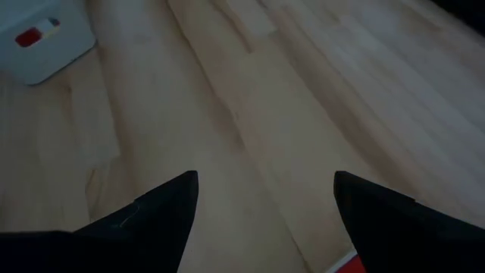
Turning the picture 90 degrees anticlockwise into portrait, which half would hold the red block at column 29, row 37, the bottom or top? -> bottom
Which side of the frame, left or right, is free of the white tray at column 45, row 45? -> right
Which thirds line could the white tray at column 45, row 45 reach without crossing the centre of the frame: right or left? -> left
